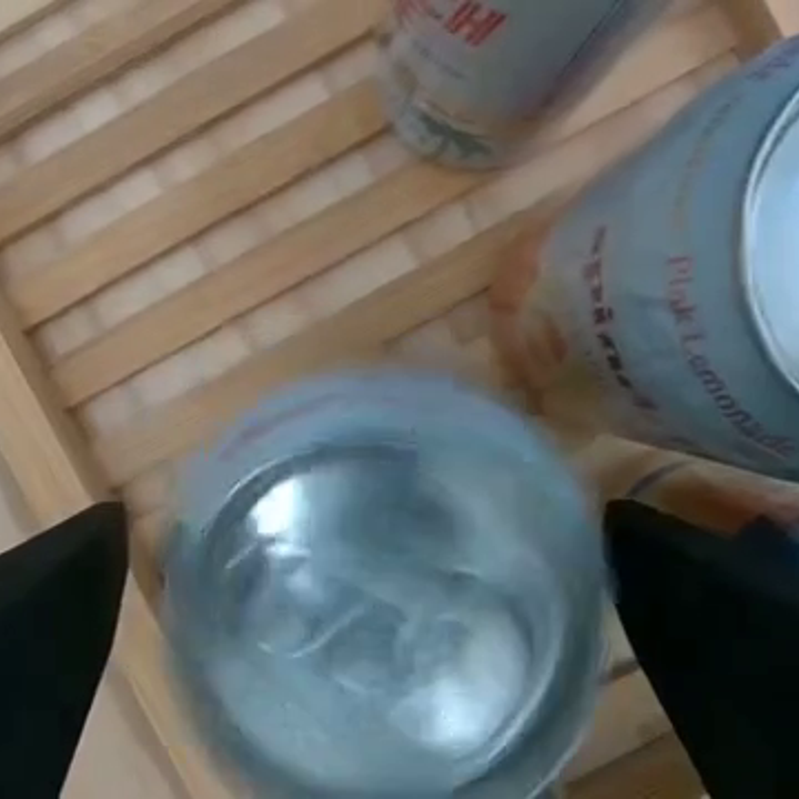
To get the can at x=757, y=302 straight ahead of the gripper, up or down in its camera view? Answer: up
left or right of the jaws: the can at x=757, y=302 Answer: right
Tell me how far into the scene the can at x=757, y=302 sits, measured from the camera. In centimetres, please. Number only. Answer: 8.8
